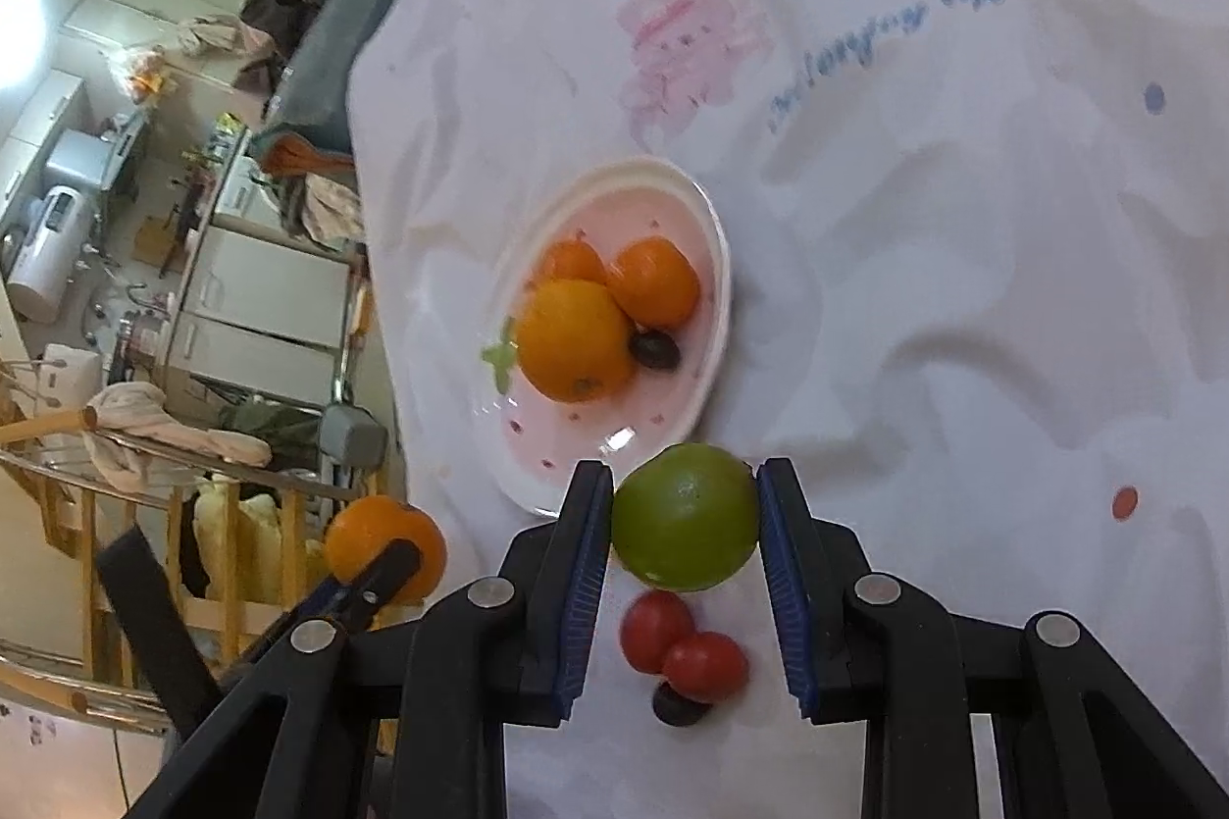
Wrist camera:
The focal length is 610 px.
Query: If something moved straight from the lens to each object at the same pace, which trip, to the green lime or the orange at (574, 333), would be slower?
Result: the orange
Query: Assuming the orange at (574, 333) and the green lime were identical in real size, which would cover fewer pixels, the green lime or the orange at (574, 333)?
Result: the orange
